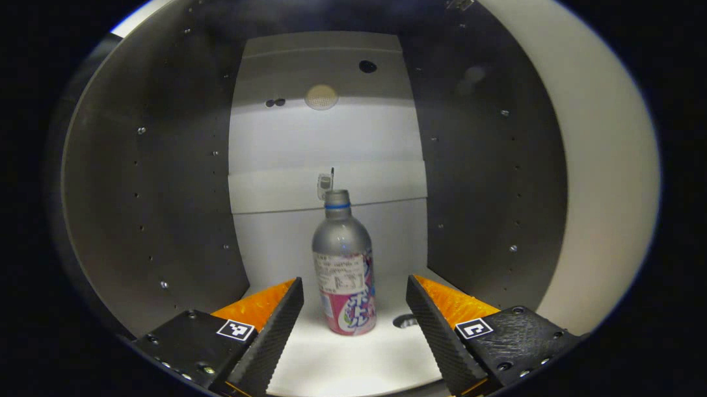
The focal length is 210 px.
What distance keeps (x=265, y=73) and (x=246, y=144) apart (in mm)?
167

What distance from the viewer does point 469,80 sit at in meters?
0.184

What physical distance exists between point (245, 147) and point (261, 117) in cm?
6.4

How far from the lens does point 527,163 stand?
0.137 meters

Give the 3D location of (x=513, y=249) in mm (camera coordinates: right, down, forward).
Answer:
(165, 63, 163)

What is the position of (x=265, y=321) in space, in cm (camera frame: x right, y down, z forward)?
(-4.7, 7.5, 8.5)

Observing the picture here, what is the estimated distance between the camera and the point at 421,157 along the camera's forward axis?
34.1cm

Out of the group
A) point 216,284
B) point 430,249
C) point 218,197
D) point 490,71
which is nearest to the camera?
point 490,71

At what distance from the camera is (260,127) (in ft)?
0.993

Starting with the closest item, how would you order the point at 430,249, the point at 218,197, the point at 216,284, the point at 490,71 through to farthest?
the point at 490,71
the point at 216,284
the point at 218,197
the point at 430,249

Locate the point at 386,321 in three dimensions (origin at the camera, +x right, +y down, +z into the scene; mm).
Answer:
(41, 179, 220)

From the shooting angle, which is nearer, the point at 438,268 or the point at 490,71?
the point at 490,71

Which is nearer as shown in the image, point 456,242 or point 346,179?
point 456,242

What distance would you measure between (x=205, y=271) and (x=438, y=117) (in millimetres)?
408

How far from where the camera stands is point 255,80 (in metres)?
0.298

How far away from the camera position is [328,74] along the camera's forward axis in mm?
318

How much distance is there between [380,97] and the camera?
33.1cm

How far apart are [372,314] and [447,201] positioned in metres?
0.206

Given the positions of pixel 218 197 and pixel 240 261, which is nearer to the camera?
pixel 218 197

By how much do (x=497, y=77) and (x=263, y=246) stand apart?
410 mm

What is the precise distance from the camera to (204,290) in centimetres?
18.1

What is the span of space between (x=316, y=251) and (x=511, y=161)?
8.50 inches

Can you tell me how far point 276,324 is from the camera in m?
0.087
